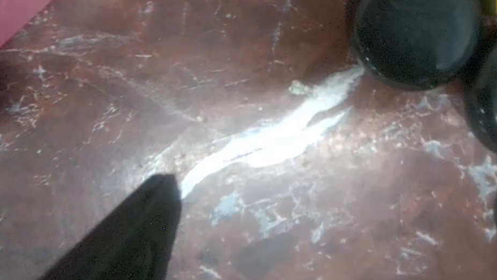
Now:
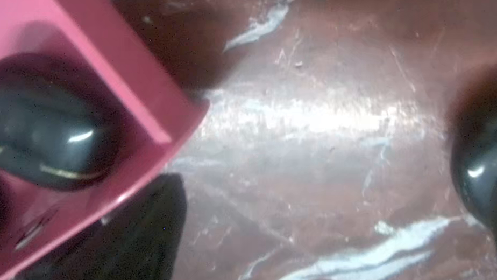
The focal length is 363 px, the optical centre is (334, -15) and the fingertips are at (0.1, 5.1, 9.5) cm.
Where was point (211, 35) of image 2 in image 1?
out of view
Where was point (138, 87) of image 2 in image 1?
out of view
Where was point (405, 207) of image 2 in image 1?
[318, 59]
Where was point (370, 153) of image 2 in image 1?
[276, 1]
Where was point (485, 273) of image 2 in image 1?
[408, 124]
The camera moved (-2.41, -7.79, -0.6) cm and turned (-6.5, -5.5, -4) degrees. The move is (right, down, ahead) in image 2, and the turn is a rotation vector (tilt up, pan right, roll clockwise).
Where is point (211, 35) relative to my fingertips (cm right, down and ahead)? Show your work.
Match in image 1: out of view, so can't triangulate
Depth ≈ 15.2 cm
Right of the camera ≈ -5.2 cm
Down from the camera ≈ 1.9 cm
From the fingertips = (right, down, depth) − fingertips = (-5.2, 1.9, 15.2) − (0.1, 5.1, 9.5) = (-5.3, -3.2, 5.7) cm
Between the fingers? no
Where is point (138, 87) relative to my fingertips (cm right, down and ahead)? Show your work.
Match in image 1: out of view, so can't triangulate
Depth ≈ 12.1 cm
Right of the camera ≈ -6.5 cm
Down from the camera ≈ 3.2 cm
From the fingertips = (right, down, depth) − fingertips = (-6.5, 3.2, 12.1) − (0.1, 5.1, 9.5) = (-6.6, -1.9, 2.6) cm
Between the fingers? no
